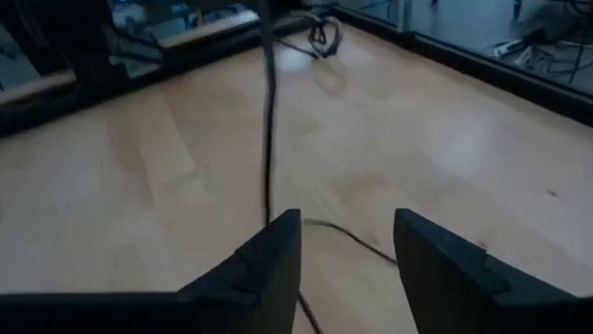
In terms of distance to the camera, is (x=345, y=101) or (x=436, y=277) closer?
(x=436, y=277)

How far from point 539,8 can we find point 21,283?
2.83 meters

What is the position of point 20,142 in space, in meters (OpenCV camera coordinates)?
(-0.337, -0.031, 0.433)

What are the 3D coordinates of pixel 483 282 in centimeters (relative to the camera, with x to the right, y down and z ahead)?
(3.4, 2.1, 6.0)

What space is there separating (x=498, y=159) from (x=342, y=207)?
0.14 metres

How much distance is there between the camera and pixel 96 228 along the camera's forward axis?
0.29 meters

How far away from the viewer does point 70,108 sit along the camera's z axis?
1.518 feet

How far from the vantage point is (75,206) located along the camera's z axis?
1.056ft

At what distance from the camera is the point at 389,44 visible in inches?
18.26

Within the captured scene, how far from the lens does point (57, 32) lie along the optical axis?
0.41 metres

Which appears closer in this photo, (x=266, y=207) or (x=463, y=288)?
(x=463, y=288)

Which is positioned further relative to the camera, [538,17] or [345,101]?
[538,17]

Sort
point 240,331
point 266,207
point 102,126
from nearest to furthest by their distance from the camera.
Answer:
point 240,331 → point 266,207 → point 102,126

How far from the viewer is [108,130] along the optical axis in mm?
419

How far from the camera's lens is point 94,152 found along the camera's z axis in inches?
15.15

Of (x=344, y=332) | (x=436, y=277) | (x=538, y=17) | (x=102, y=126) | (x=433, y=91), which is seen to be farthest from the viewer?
(x=538, y=17)

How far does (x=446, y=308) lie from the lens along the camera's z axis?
7.2 centimetres

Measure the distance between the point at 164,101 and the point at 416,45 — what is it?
33.1 cm

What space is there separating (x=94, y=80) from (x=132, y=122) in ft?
0.32

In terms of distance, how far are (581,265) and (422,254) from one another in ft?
0.60

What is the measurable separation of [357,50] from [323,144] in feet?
0.68

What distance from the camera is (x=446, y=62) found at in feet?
1.29

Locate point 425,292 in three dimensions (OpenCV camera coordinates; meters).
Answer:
(0.032, 0.031, 0.082)
